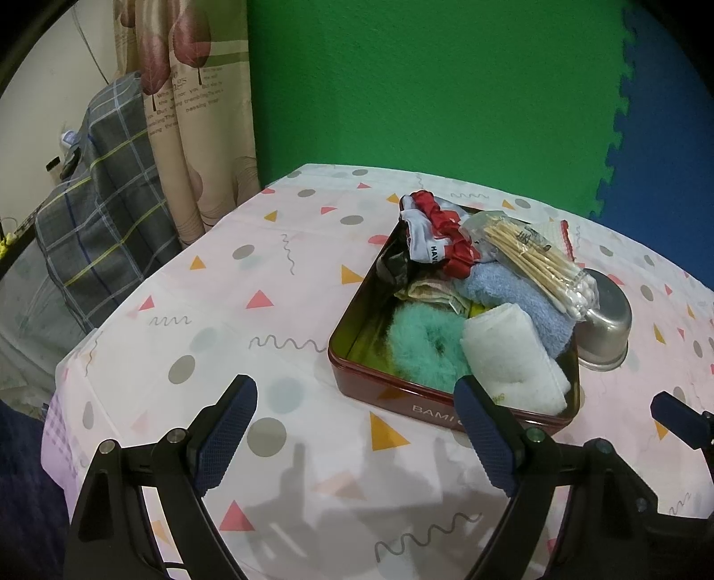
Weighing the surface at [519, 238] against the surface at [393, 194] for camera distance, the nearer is the surface at [519, 238].
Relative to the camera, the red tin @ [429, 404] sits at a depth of 158 mm.
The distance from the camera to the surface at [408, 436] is 175 mm.
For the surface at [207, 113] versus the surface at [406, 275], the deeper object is the surface at [207, 113].
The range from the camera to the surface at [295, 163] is 599 mm.
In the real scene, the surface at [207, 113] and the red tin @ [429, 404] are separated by 528 mm, point to point.
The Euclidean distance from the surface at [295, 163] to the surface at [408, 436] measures 634 mm.
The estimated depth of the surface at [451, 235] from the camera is 211 mm.
